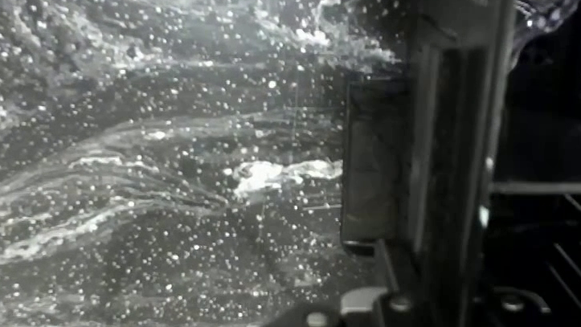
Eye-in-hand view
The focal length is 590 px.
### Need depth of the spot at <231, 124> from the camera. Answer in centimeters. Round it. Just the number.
23

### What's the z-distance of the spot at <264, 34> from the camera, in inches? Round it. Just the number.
9

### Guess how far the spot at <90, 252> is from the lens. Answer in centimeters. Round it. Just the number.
25

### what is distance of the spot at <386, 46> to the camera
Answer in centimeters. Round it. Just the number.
22

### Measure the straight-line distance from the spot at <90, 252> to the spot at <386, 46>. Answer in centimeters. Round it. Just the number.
15

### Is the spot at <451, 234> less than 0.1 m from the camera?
No.

